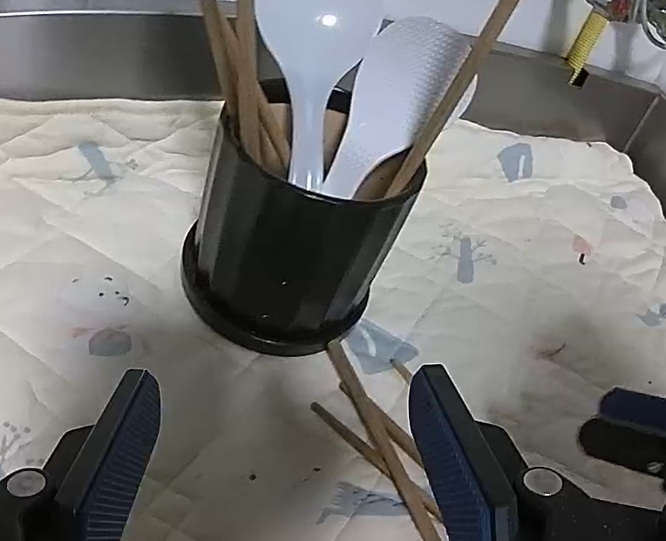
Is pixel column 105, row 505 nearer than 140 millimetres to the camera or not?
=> Yes
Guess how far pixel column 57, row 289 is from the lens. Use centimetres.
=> Approximately 26.9 centimetres
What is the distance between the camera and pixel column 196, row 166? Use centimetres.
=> Approximately 36.3 centimetres
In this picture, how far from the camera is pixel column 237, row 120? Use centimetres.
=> Approximately 23.7 centimetres
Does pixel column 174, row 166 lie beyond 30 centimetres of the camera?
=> Yes
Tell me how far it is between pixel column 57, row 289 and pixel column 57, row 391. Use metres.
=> Approximately 0.064 metres
